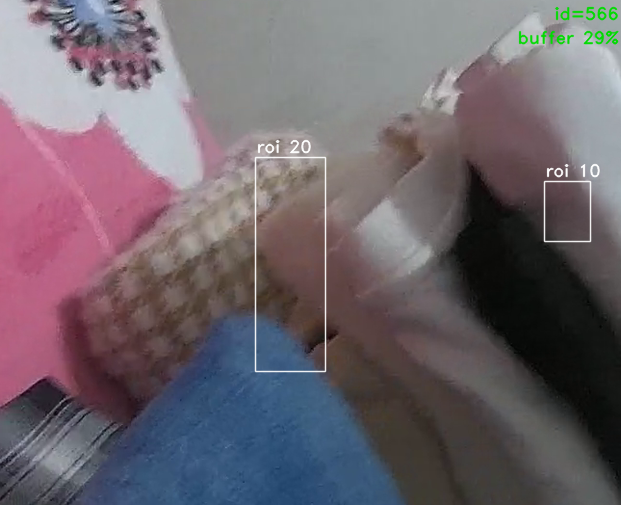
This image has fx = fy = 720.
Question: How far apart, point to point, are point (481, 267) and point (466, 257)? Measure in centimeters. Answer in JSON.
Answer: {"answer_cm": 0.5}

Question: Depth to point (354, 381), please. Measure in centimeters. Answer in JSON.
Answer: {"answer_cm": 22.9}

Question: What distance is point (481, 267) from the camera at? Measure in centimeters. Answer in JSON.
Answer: {"answer_cm": 18.0}

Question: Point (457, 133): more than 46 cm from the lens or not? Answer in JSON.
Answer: {"answer": false}

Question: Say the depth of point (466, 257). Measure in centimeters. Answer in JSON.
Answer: {"answer_cm": 18.1}

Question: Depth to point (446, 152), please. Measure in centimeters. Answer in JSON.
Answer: {"answer_cm": 19.0}

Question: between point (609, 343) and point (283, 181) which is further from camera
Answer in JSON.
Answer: {"answer": "point (283, 181)"}

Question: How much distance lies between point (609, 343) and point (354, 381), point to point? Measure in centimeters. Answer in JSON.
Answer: {"answer_cm": 8.7}

